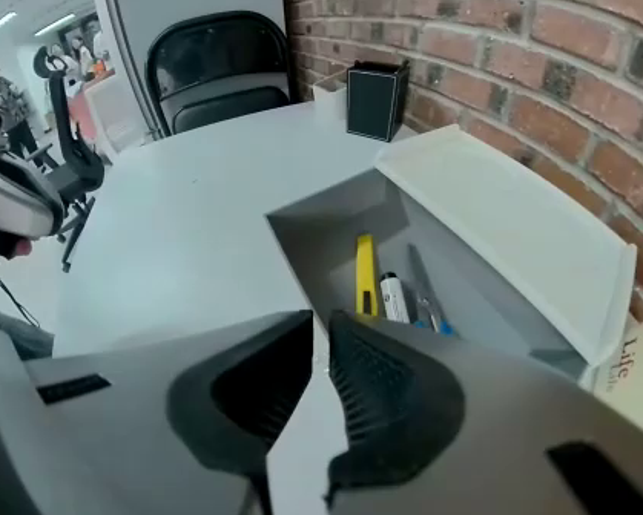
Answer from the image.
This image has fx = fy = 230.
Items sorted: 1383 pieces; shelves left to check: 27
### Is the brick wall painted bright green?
No, it isn't.

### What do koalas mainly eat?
Koalas mainly eat eucalyptus leaves.

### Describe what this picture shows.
A gripper is held over a white table beside a brick wall, facing an open box with a few stationery items inside.

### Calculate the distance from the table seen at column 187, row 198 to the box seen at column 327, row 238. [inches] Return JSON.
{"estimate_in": 8.4}

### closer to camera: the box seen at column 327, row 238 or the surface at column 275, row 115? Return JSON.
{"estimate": "box seen at column 327, row 238"}

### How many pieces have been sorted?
1383 pieces

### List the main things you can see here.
Gripper, table, open box, yellow cutter, marker, scissors, black holder, chairs, brick wall

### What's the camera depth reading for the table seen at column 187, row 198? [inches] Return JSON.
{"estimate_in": 11.6}

